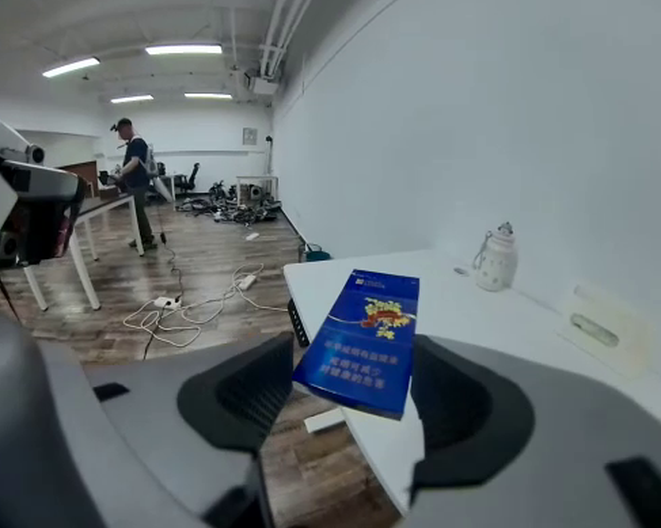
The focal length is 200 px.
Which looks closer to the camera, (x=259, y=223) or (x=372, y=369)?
(x=372, y=369)

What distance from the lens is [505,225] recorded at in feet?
1.555

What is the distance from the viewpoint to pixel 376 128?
100.4cm

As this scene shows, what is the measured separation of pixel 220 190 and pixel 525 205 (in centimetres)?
617.1

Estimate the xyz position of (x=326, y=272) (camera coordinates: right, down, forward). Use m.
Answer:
(-0.012, 0.025, 0.608)

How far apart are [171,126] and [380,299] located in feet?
23.124

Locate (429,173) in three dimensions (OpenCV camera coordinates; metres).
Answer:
(0.406, -0.369, 0.730)

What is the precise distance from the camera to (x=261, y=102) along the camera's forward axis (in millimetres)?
4658

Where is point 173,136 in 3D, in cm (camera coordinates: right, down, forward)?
(-443.3, -334.9, 427.8)

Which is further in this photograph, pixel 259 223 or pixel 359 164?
pixel 259 223

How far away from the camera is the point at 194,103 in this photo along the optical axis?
410.7cm

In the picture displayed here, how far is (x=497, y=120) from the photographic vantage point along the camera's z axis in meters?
0.417

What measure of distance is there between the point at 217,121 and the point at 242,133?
0.782m

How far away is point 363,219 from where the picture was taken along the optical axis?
1.298 m

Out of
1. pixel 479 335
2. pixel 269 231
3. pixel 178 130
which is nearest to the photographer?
pixel 479 335

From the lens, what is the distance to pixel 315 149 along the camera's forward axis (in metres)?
1.994

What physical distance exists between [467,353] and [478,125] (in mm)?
772

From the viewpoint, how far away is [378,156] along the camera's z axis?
1.043m

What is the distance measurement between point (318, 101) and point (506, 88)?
2.016 m

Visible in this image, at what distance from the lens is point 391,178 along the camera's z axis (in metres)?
0.965

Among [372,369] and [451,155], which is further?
[451,155]

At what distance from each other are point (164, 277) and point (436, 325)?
2497mm

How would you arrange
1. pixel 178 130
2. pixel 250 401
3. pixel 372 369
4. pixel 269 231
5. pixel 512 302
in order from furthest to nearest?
pixel 178 130, pixel 269 231, pixel 512 302, pixel 372 369, pixel 250 401
